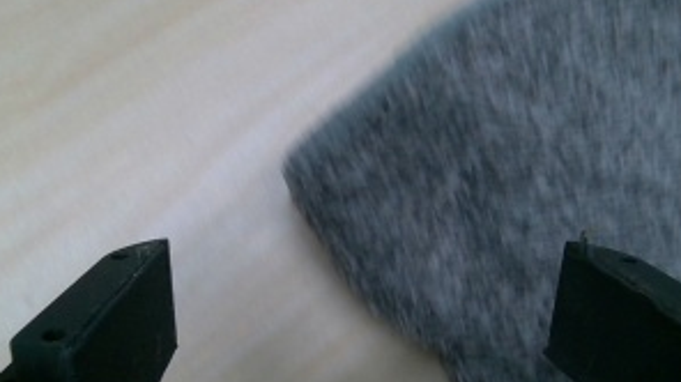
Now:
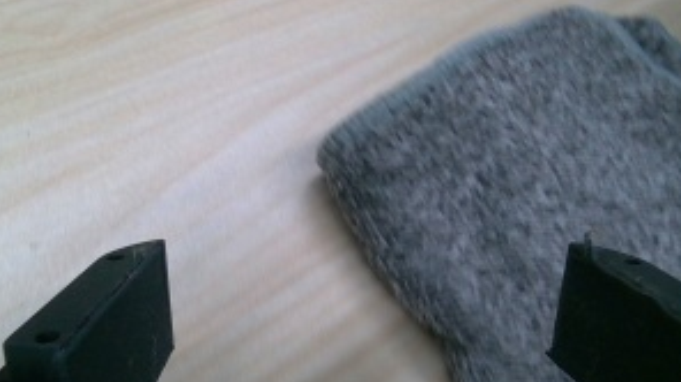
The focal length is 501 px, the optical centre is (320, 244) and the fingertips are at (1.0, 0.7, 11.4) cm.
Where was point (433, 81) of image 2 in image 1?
[391, 79]
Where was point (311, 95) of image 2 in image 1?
[287, 105]
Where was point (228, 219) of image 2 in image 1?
[207, 255]
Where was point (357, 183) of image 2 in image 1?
[318, 205]
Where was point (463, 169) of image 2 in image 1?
[442, 170]
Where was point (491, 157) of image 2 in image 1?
[474, 153]
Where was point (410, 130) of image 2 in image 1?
[368, 138]
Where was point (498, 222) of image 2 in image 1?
[489, 223]
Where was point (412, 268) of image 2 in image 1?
[387, 286]
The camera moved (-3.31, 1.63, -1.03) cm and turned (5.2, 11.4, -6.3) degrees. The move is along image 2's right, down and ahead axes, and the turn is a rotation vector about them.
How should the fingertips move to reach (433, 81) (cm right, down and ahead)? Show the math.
In image 1: (391, 79)
Lens distortion: small
With the camera's turn undone = (391, 79) rotated by (-5.2, -11.4, 6.3) degrees = (305, 133)
Shift in x = 305 - 433 = -128 px
Pixels from centre = 305 - 320 = -15 px
Depth = (focal length * move right - pixels from centre * move ahead) / shift = (501 * (-3.31) - (-15) * (-1.03)) / (-128) = (-1658.31 - 15.45) / (-128) = -1673.76 / (-128) = 13.1 cm
Right of the camera = (x - centre x) * depth / focal length = (433 - 320) * 13.1 / 501 = 3.0 cm
Down from the camera = (y - centre y) * depth / focal length = (81 - 244) * 13.1 / 501 = -4.3 cm
Offset = (right, down, depth) - fingertips = (3.0, -4.3, 13.1) - (1.0, 0.7, 11.4) = (2.0, -5.0, 1.7) cm
Between the fingers? no
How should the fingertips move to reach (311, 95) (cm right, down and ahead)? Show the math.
In image 1: (287, 105)
Lens distortion: small
With the camera's turn undone = (287, 105) rotated by (-5.2, -11.4, 6.3) degrees = (200, 141)
Shift in x = 200 - 311 = -111 px
Pixels from centre = 200 - 320 = -120 px
Depth = (focal length * move right - pixels from centre * move ahead) / shift = (501 * (-3.31) - (-120) * (-1.03)) / (-111) = (-1658.31 - 123.6) / (-111) = -1781.91 / (-111) = 16.1 cm
Right of the camera = (x - centre x) * depth / focal length = (311 - 320) * 16.1 / 501 = -0.3 cm
Down from the camera = (y - centre y) * depth / focal length = (95 - 244) * 16.1 / 501 = -4.8 cm
Offset = (right, down, depth) - fingertips = (-0.3, -4.8, 16.1) - (1.0, 0.7, 11.4) = (-1.3, -5.5, 4.7) cm
Between the fingers? no
